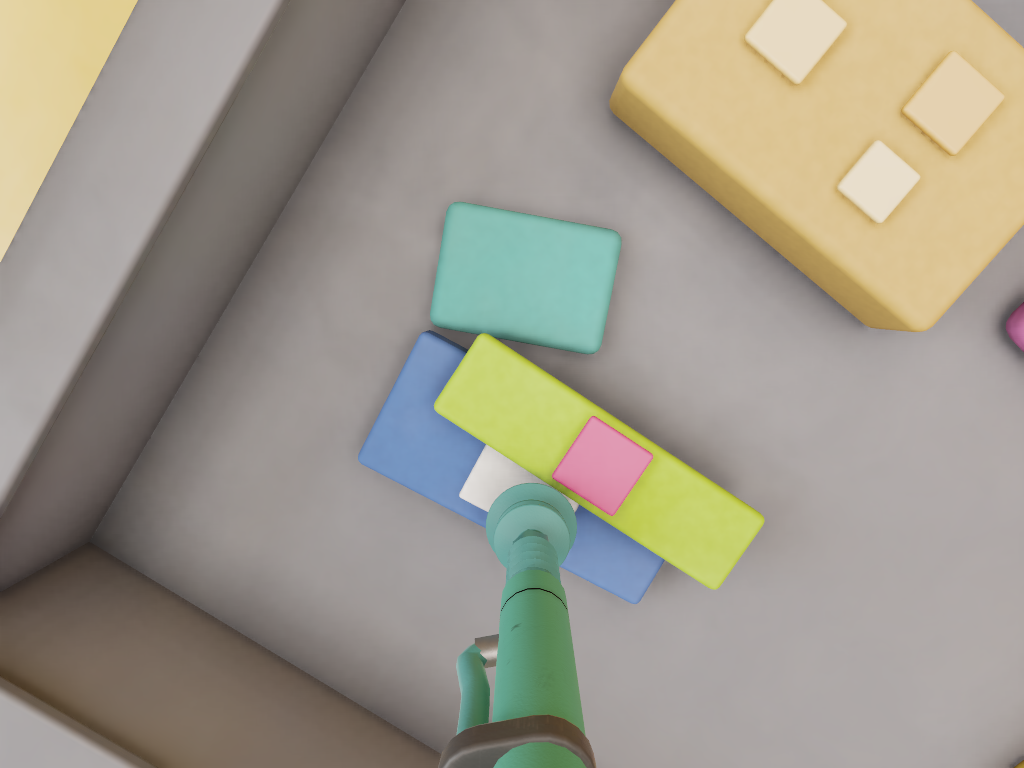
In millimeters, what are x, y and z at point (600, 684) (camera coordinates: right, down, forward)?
(39, 134, 277)

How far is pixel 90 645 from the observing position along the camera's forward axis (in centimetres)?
22.8

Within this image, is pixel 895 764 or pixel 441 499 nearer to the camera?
pixel 441 499

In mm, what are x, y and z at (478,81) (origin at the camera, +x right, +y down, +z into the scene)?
(-13, -117, 242)

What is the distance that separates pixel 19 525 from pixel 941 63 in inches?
13.36

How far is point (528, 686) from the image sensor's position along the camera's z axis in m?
0.120

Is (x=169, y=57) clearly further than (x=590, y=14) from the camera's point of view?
No

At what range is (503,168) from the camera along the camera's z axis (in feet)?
0.810

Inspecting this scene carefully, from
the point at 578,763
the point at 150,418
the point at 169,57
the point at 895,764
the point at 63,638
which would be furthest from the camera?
the point at 895,764

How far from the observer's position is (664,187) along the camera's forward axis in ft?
0.810

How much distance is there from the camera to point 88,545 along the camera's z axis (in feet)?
0.884

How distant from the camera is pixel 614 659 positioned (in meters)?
0.275

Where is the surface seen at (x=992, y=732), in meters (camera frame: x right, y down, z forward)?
(0.214, 0.155, 0.277)

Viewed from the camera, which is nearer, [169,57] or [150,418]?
[169,57]

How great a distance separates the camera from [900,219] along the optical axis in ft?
0.690

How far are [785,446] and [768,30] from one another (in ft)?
0.510

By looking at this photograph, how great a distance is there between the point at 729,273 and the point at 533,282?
80 millimetres

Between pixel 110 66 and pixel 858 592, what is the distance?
0.326m

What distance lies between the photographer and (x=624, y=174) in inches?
9.70

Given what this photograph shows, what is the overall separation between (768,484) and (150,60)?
0.259m

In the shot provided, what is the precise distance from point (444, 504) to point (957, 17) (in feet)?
0.799

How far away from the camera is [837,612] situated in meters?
0.271

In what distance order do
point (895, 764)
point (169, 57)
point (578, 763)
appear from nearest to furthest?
point (578, 763)
point (169, 57)
point (895, 764)
